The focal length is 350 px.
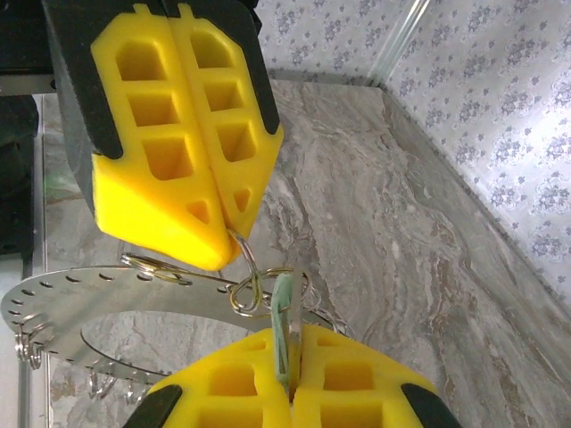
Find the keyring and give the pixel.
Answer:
(251, 268)

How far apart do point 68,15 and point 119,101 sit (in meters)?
0.020

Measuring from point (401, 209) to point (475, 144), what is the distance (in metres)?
0.255

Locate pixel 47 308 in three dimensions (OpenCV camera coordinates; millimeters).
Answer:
(-95, 37, 137)

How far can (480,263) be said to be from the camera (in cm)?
57.8

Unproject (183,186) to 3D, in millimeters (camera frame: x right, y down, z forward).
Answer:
(-24, -6, 82)

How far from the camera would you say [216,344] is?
1.190ft

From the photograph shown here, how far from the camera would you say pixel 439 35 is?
750mm

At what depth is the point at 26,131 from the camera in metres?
0.330

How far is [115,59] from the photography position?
77 mm

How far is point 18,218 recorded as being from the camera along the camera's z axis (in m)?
0.375

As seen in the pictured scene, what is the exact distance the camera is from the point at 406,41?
822 mm

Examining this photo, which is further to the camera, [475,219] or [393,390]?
[475,219]

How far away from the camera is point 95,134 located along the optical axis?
0.239 ft

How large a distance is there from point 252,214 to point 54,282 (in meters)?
0.086

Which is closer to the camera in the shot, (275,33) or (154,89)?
(154,89)

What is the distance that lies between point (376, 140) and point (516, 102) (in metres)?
0.254

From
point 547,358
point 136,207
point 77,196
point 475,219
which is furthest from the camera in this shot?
point 475,219
